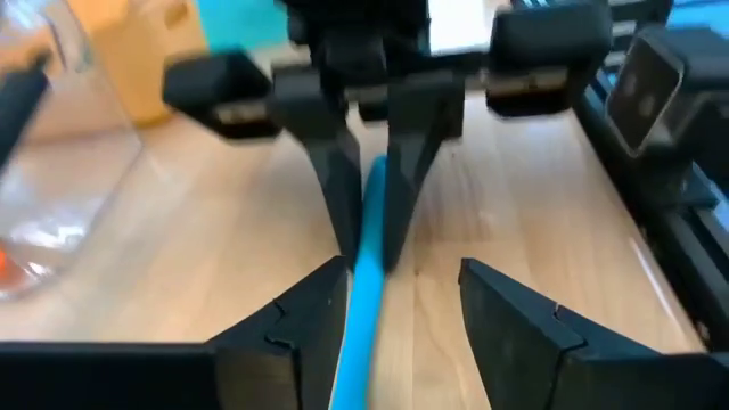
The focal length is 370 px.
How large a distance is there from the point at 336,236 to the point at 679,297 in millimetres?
136

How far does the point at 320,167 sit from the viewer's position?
0.168 meters

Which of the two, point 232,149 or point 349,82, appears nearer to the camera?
point 349,82

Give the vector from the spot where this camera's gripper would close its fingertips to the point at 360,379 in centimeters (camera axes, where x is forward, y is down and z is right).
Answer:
(1.6, 3.9, -1.3)

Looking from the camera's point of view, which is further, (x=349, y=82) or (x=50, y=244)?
(x=50, y=244)

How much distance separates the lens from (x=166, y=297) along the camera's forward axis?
0.568 ft

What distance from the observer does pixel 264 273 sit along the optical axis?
0.570 ft

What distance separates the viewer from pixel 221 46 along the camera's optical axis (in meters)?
0.391

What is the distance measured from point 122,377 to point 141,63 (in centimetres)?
29.9

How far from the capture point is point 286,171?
0.750ft

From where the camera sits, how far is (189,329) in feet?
0.519

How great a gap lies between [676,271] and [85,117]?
1.289 feet

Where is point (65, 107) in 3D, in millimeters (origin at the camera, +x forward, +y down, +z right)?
(286, -79, -238)

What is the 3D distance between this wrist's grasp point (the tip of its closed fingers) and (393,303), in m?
0.047

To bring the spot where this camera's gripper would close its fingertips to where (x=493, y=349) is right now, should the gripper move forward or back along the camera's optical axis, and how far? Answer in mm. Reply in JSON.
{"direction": "back", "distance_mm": 27}

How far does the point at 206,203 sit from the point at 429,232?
134 mm

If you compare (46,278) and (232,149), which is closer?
(46,278)

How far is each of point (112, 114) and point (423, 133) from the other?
26.8 centimetres

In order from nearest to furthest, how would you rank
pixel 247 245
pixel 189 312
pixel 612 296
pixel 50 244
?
1. pixel 612 296
2. pixel 189 312
3. pixel 247 245
4. pixel 50 244

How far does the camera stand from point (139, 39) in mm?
259

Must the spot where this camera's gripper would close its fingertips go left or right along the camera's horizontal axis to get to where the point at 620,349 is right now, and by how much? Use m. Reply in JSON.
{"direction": "right", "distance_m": 0.030}

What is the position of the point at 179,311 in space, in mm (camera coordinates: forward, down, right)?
(166, 47, -85)

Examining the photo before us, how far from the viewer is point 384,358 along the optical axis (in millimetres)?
136

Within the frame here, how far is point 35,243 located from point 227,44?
0.265 m

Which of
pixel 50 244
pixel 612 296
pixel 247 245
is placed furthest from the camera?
pixel 50 244

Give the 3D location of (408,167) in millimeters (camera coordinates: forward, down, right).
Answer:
(159, -18, 17)

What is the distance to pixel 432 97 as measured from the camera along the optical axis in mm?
158
